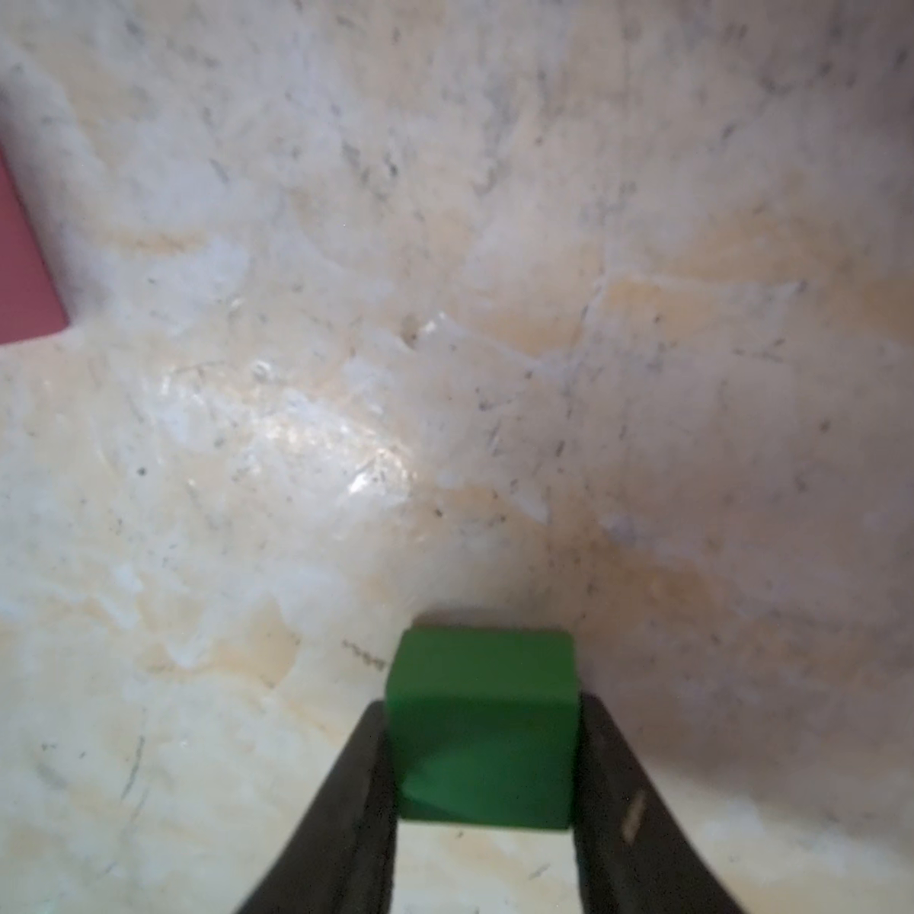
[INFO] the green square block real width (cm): 3.1
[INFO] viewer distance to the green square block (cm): 8.4
